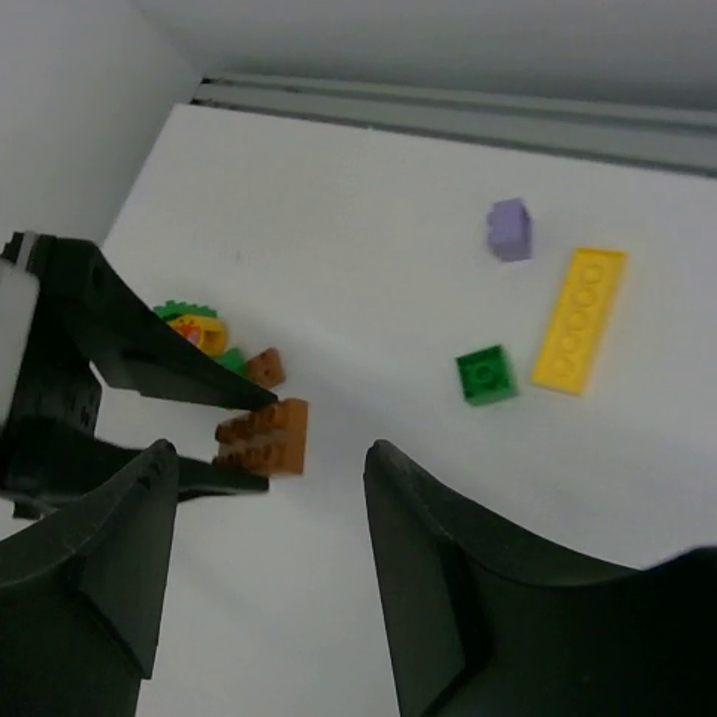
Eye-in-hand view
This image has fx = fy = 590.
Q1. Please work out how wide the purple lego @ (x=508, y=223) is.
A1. Around 0.026 m, I'd say.

